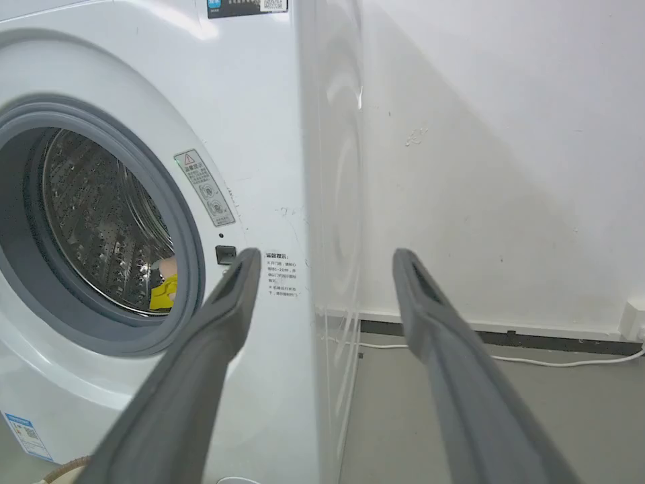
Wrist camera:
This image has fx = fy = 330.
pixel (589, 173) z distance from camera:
70.4 centimeters
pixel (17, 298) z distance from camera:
47.1 centimeters
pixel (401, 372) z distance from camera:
82.5 centimeters
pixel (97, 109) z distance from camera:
32.8 centimeters
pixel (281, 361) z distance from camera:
36.4 centimeters
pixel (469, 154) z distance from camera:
73.9 centimeters
